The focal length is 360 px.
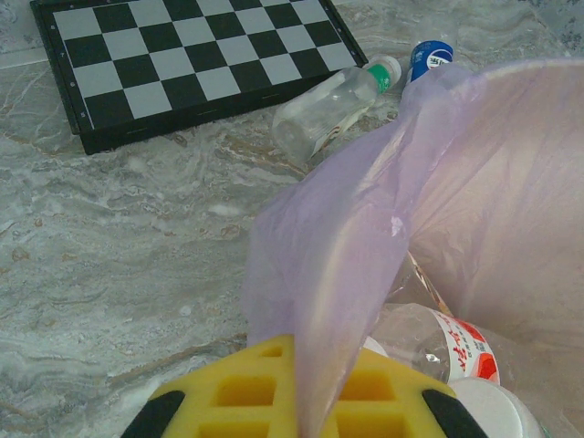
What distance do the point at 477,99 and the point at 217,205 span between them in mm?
314

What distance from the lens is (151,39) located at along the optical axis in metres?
0.409

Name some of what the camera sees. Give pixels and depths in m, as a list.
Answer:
- chessboard (192, 64): 0.409 m
- green-capped bottle (328, 109): 0.416 m

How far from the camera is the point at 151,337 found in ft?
1.119

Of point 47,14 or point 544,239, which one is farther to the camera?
point 47,14

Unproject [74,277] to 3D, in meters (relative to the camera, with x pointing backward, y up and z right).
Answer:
(-0.345, -0.057, -0.216)

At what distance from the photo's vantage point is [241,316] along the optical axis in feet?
1.196

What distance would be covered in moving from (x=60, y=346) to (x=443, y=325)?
32.7 centimetres

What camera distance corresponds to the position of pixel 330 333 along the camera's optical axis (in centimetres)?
6.9

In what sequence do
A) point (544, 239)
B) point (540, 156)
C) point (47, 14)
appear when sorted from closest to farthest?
point (540, 156)
point (544, 239)
point (47, 14)

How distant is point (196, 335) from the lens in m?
0.350

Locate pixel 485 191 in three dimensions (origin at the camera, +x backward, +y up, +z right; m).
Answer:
(-0.190, 0.015, 0.101)

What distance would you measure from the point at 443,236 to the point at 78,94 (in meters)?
0.377

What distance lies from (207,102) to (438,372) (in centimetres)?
34.5

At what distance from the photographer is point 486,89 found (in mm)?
125

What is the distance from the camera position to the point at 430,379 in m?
0.066

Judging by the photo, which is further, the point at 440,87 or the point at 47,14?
the point at 47,14

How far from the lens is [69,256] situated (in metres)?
0.351
